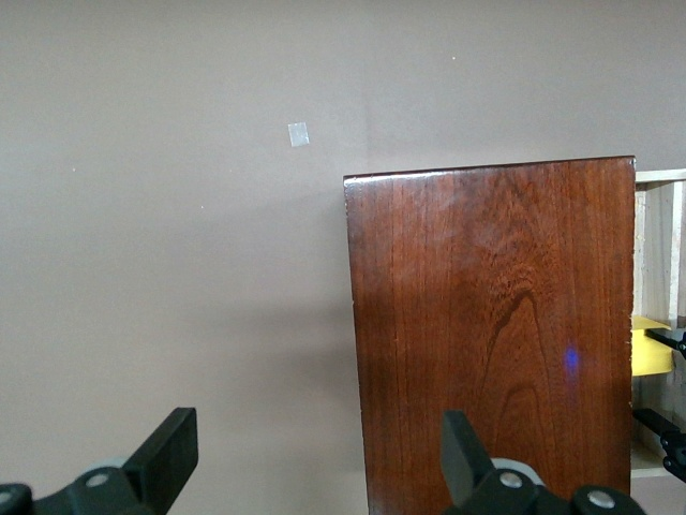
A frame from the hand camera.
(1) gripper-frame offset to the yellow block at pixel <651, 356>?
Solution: It's 0.321 m right, 0.057 m down and 0.253 m forward in the gripper's frame.
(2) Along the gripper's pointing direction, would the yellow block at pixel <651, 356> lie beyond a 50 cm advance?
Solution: no
